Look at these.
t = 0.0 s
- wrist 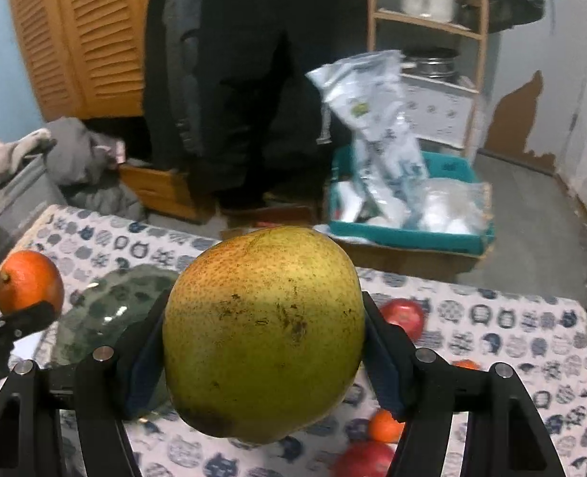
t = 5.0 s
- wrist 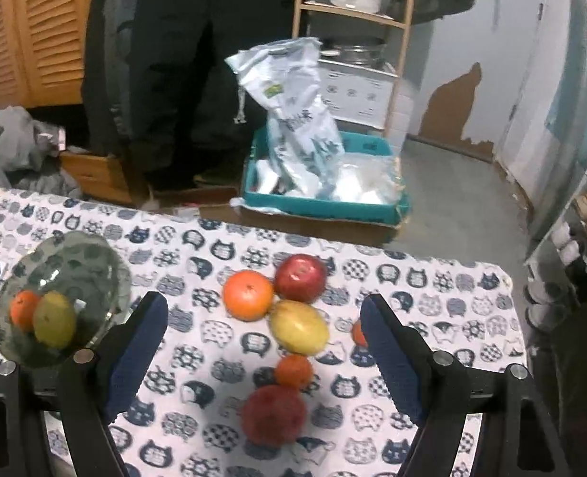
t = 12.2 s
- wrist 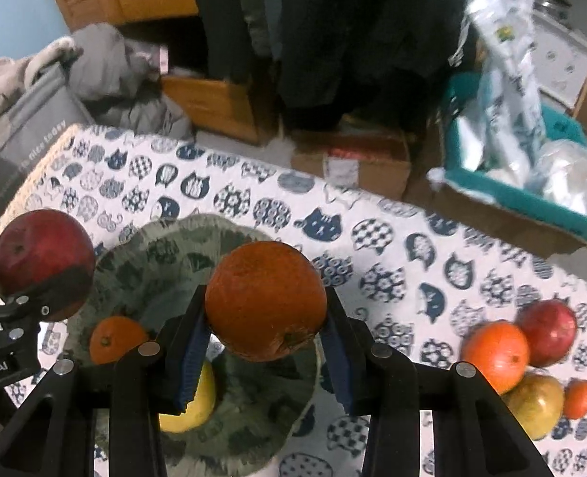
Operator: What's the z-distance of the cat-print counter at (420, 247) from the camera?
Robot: 10.1 inches from the camera.
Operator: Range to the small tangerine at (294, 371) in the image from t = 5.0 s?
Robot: It's about 12.1 inches away.
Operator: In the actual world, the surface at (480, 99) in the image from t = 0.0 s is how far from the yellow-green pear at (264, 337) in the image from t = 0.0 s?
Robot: They're about 45.3 inches apart.
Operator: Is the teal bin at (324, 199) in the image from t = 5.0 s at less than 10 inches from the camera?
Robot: nope
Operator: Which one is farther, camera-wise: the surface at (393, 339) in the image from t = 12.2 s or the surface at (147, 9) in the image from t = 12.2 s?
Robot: That would be the surface at (147, 9) in the image from t = 12.2 s.
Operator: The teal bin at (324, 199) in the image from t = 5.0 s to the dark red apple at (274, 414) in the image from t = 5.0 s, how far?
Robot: About 17.6 inches.
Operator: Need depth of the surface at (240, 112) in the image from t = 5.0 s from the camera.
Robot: It's roughly 21.5 inches from the lens.
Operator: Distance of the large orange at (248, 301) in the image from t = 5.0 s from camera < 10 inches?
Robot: nope
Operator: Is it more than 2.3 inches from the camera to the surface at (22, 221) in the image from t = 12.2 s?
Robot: yep
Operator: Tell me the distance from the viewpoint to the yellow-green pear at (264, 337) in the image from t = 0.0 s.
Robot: 3.0 inches, roughly.
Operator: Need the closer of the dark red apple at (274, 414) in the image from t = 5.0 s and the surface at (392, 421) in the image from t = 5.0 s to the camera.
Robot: The dark red apple at (274, 414) in the image from t = 5.0 s is closer.
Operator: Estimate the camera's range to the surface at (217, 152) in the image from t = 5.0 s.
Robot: Around 28.8 inches.
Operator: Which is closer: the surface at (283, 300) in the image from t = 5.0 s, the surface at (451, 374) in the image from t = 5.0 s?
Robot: That's the surface at (451, 374) in the image from t = 5.0 s.
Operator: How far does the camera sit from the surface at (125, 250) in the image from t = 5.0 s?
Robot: I'd say 16.4 inches.
